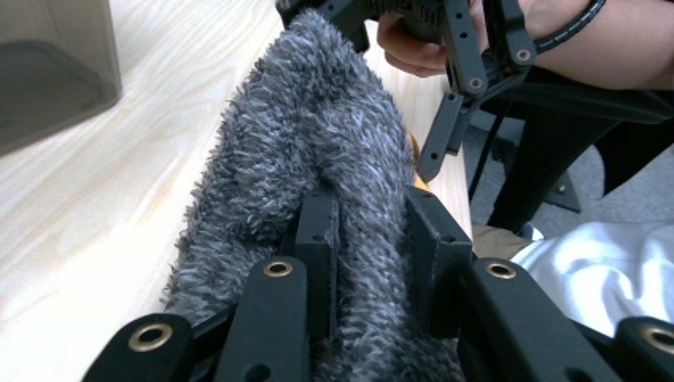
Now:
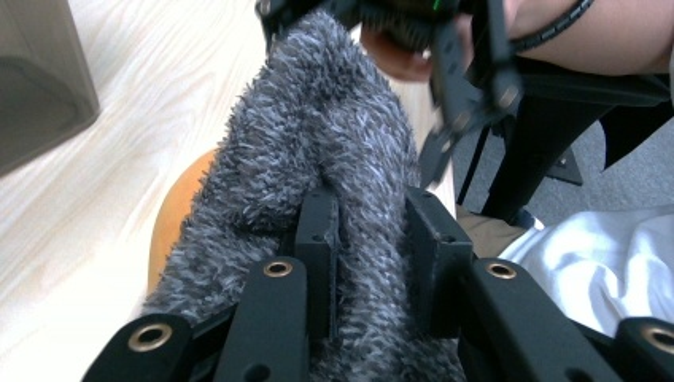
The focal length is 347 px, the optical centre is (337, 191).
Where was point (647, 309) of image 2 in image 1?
[663, 312]
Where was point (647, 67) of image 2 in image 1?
[648, 83]
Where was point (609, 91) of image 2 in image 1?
[616, 105]
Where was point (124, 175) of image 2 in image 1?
[143, 154]
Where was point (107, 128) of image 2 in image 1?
[128, 110]
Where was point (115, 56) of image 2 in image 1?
[138, 47]
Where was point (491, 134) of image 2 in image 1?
[491, 158]
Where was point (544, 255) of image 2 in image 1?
[554, 261]
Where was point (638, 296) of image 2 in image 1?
[653, 299]
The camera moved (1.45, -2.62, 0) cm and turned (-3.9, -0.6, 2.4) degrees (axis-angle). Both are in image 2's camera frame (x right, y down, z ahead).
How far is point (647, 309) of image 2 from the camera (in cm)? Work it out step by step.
Match in image 1: (663, 312)
Lens distortion: small
Without the rotation = (663, 312) rotated by (3.9, 0.6, -2.4) degrees = (668, 274)
Parallax in y = 274 - 309 = -35 px
Pixels from centre = 274 - 191 = 83 px
Depth = (focal length × move down - pixels from centre × move ahead) / parallax = (347 × (-2.62) - 83 × 0) / (-35) = (-909.14 - 0) / (-35) = -909.14 / (-35) = 26.0 cm
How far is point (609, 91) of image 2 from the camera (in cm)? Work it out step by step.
Match in image 1: (616, 105)
Lens distortion: small
Without the rotation = (616, 105) rotated by (3.9, 0.6, -2.4) degrees = (623, 66)
Parallax in y = 66 - 91 = -25 px
Pixels from centre = 66 - 191 = -125 px
Depth = (focal length × move down - pixels from centre × move ahead) / parallax = (347 × (-2.62) - (-125) × 0) / (-25) = (-909.14 - 0) / (-25) = -909.14 / (-25) = 36.4 cm
